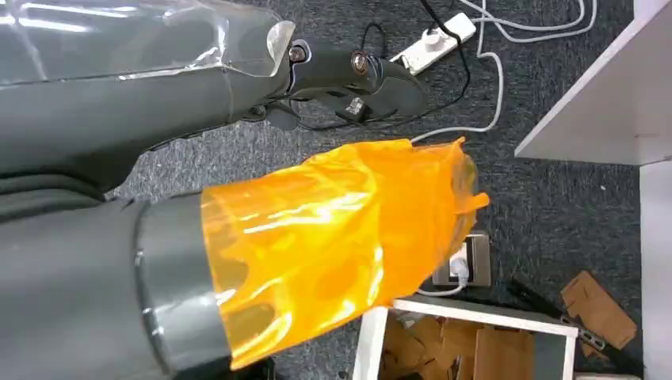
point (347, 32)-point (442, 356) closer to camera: point (442, 356)
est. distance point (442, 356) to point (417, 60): 53.5 cm
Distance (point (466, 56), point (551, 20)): 19.8 cm
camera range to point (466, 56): 68.3 cm
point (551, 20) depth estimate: 69.5 cm
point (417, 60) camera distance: 65.6 cm
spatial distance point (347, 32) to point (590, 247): 62.1 cm
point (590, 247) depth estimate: 63.0 cm
